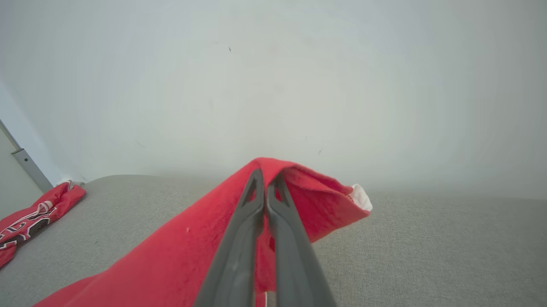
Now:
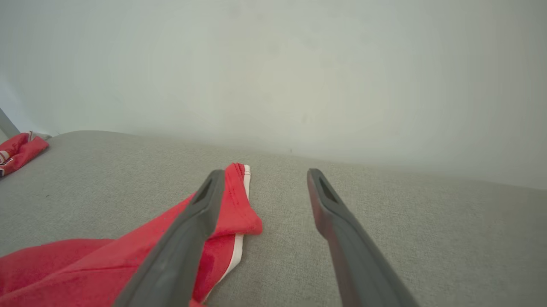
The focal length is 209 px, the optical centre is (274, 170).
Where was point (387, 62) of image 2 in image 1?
[393, 98]
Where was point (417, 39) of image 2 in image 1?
[418, 77]
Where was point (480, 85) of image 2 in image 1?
[481, 110]
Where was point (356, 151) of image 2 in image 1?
[372, 177]
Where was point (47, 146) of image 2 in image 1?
[85, 194]
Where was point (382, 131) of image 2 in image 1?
[395, 157]
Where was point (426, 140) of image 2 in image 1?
[438, 162]
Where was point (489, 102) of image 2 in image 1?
[492, 125]
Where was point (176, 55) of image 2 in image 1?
[200, 104]
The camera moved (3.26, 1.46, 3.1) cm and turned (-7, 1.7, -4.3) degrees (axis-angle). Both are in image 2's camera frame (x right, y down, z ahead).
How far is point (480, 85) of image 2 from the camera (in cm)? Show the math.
Match in image 1: (481, 110)
Lens distortion: too large to triangulate
Estimated depth ≈ 30.8 cm
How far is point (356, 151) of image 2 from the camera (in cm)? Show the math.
Match in image 1: (372, 177)
Lens distortion: small
Corrected for the turn = (372, 177) rotated by (7, -1.7, 4.3) degrees = (365, 159)
Shift in x = 365 - 356 = 9 px, too small to triangulate
Estimated depth ≈ 44.3 cm
